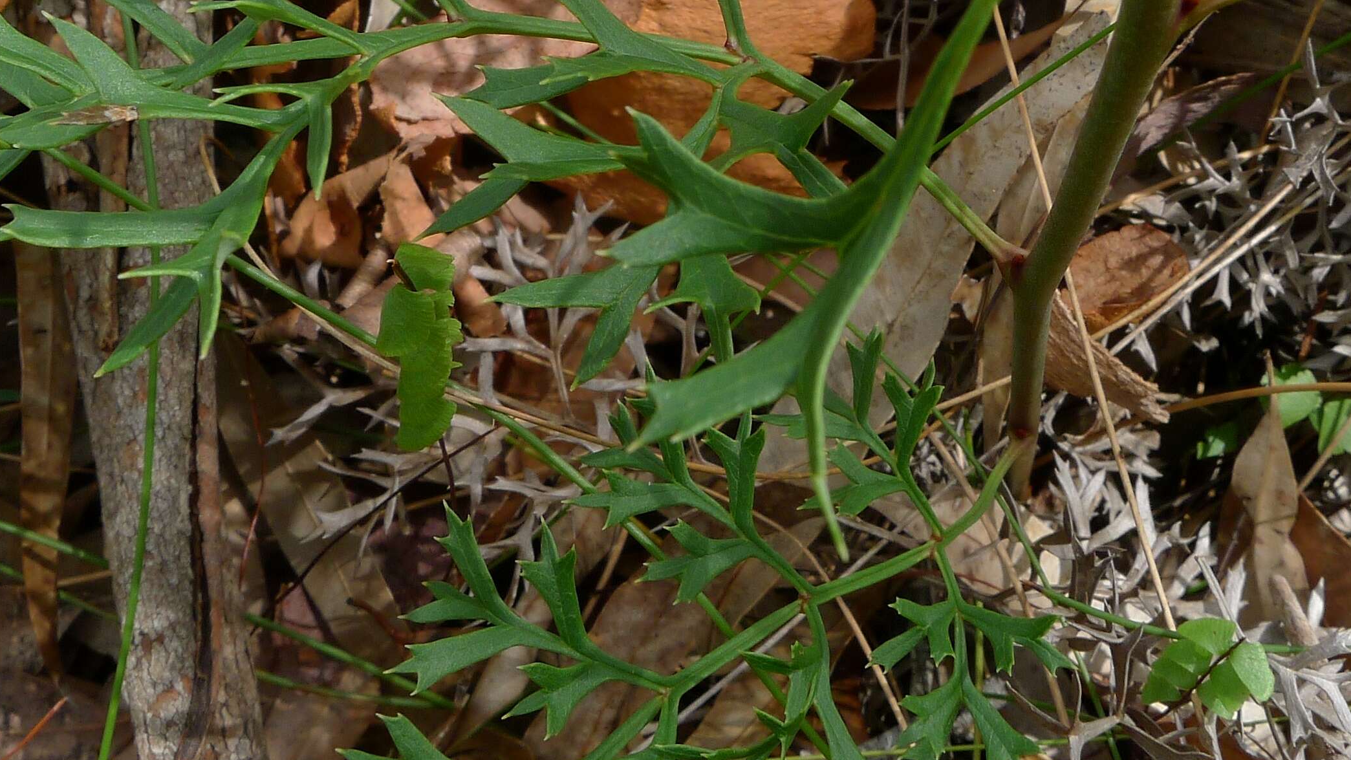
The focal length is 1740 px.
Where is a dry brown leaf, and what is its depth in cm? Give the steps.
Pixel: (44, 439)
Edge pixels: (39, 248), (54, 674)
Size in the image = sqrt((54 - 39)^2 + (674 - 248)^2) = 426 px
True size ≈ 6.6 cm
Depth = focal length * true size / size in the image = 1740 * 6.6 / 426 = 27.0 cm
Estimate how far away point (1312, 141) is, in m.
0.26
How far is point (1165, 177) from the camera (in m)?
0.27
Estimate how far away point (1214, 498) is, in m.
0.28
